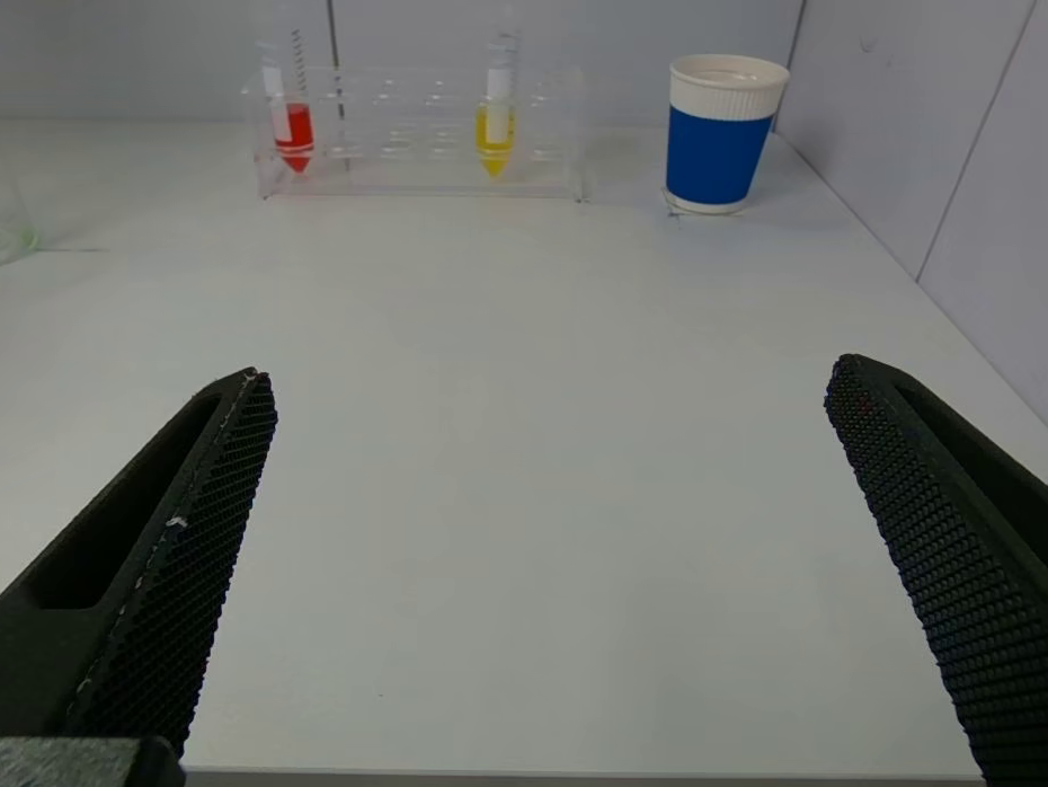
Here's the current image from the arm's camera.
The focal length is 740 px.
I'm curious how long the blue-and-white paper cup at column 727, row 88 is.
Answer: ~4.3 inches
